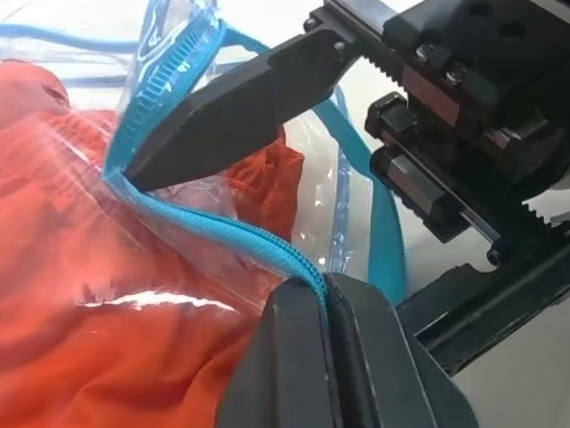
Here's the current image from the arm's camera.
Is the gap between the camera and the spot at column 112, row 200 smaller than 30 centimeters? Yes.
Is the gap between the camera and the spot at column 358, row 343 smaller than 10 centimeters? Yes.
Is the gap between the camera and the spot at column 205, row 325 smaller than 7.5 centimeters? No.
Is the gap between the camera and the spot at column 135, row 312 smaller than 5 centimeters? No.
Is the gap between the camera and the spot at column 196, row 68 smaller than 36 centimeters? Yes.
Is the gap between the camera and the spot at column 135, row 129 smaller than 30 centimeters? Yes.
